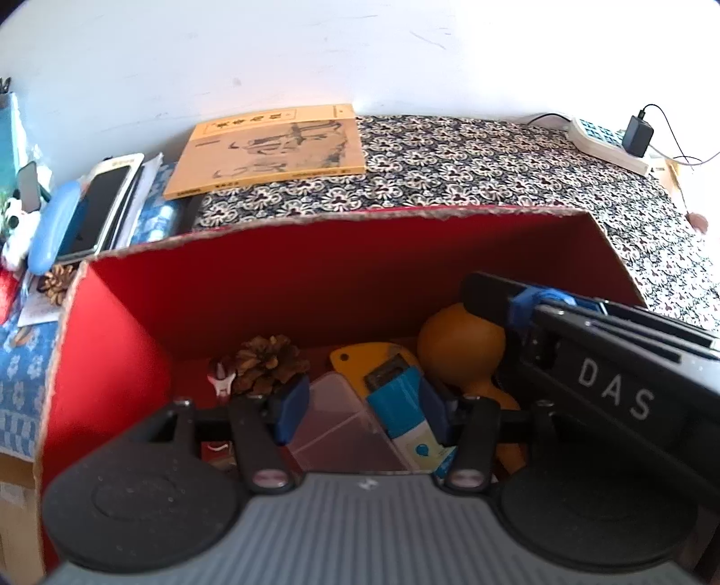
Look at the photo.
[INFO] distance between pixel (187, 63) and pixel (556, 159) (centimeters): 57
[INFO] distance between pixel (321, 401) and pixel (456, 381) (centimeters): 8
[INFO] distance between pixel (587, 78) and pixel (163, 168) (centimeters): 71
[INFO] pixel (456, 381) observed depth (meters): 0.20
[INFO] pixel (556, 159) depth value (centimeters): 42
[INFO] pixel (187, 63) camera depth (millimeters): 339
